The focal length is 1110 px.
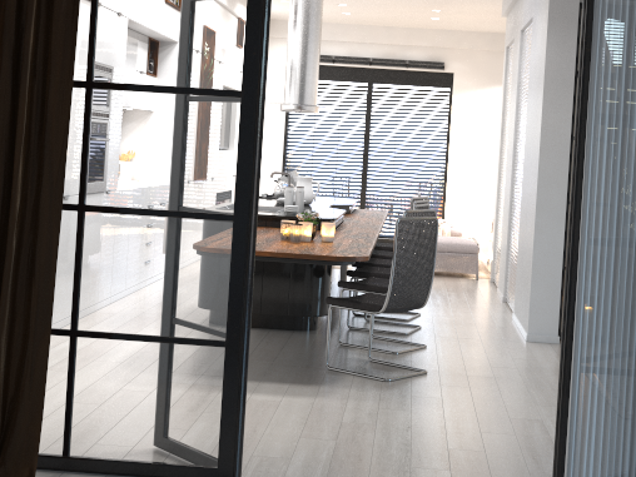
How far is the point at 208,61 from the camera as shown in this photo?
459 cm

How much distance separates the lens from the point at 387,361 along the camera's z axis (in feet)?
24.9

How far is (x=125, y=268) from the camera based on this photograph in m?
4.68

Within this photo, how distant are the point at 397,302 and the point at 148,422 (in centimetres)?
258

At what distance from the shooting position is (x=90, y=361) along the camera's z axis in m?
4.72

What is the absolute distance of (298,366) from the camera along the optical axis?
7.24 meters

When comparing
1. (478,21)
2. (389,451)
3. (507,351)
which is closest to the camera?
(389,451)

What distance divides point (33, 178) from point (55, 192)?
14 centimetres

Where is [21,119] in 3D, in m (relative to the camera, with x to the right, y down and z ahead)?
(-1.13, -0.46, 4.28)

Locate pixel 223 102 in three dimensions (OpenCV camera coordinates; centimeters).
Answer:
(-39, -57, 459)

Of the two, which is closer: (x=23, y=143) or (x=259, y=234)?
(x=23, y=143)

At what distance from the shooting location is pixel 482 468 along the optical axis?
5.12m

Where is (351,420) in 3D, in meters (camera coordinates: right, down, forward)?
(0.18, 0.95, 5.90)

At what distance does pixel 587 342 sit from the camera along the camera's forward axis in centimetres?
429

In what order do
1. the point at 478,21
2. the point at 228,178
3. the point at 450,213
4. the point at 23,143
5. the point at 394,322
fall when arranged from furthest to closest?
the point at 450,213 → the point at 478,21 → the point at 394,322 → the point at 228,178 → the point at 23,143

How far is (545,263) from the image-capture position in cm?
867

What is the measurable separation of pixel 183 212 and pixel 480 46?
1279 centimetres

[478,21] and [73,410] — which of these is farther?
[478,21]

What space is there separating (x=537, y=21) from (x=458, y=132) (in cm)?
767

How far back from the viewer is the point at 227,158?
4.61 m

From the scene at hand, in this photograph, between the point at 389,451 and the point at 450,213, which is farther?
the point at 450,213

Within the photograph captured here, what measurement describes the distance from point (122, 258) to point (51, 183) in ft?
1.75

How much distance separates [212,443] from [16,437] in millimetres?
809
